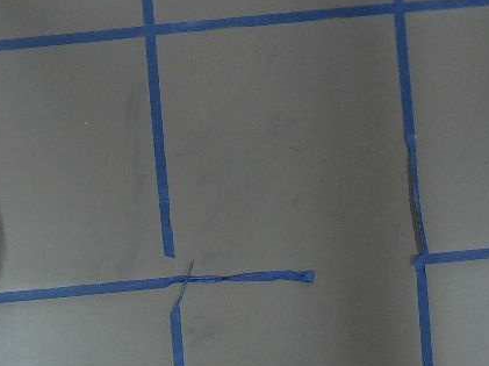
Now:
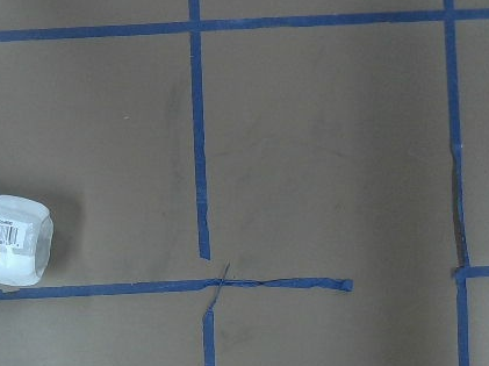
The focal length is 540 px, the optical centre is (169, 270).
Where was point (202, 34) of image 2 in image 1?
[157, 37]
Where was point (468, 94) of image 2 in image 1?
[420, 85]
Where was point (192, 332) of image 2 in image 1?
[160, 329]
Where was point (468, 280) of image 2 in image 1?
[427, 267]
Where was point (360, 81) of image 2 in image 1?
[314, 77]
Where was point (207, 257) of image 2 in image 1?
[171, 255]
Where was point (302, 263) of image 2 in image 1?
[264, 257]
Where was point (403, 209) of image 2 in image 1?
[361, 200]
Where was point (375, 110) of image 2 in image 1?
[330, 105]
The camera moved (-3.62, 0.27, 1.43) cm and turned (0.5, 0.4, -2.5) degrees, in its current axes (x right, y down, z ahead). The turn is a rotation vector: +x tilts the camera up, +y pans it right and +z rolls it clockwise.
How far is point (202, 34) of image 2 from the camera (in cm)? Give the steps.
Same point in image 1: (157, 37)
Lens distortion: small
With the camera's turn undone = (157, 37) rotated by (-0.5, -0.4, 2.5) degrees = (163, 42)
Parallax in x = 163 - 202 = -39 px
Pixels from centre = 163 - 169 = -6 px
Depth = (focal length * move right - pixels from centre * move ahead) / parallax = (540 * (-3.62) - (-6) * 1.43) / (-39) = (-1954.8 - (-8.58)) / (-39) = -1946.22 / (-39) = 49.9 cm
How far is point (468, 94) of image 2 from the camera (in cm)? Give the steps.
Same point in image 1: (420, 85)
Lens distortion: small
With the camera's turn undone = (420, 85) rotated by (-0.5, -0.4, 2.5) degrees = (422, 102)
Parallax in x = 422 - 468 = -46 px
Pixels from centre = 422 - 169 = 253 px
Depth = (focal length * move right - pixels from centre * move ahead) / parallax = (540 * (-3.62) - 253 * 1.43) / (-46) = (-1954.8 - 361.79) / (-46) = -2316.59 / (-46) = 50.4 cm
